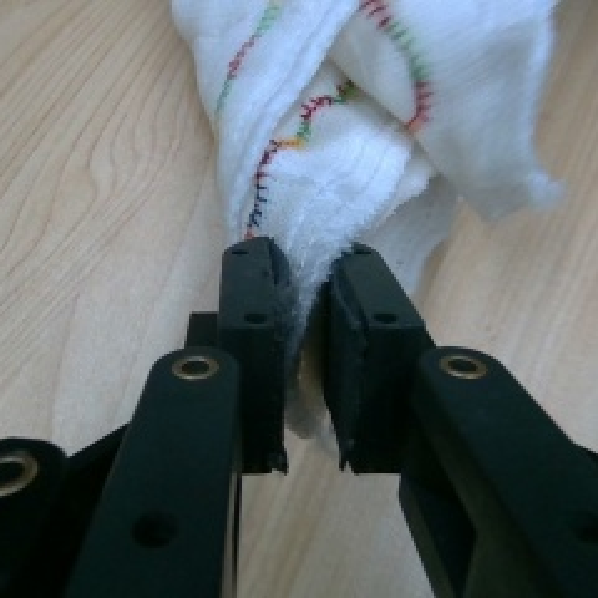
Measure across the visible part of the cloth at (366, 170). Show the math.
Physical size ~ 6.5 cm
Opposite edges: (217, 174), (538, 166)
Apparent size = sqrt((538 - 217)**2 + (174 - 166)**2) = 321 px
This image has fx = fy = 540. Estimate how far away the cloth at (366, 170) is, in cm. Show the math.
Distance = focal length * physical size / apparent size = 540 * 6.5 / 321 = 10.9 cm
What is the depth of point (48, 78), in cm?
19.3
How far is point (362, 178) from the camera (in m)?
0.11
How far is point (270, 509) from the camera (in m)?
0.13
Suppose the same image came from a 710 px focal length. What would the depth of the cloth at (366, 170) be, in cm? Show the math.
Distance = focal length * physical size / apparent size = 710 * 6.5 / 321 = 14.4 cm
